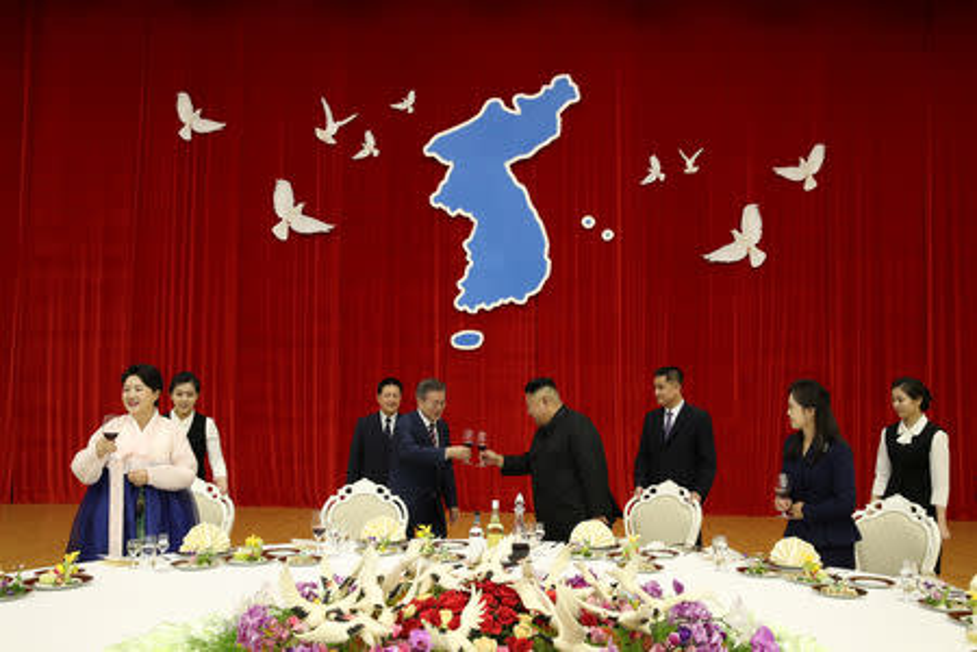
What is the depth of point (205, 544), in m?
2.775
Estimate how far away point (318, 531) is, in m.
2.763
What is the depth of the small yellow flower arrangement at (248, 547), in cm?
276.6
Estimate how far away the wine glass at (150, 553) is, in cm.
260.4
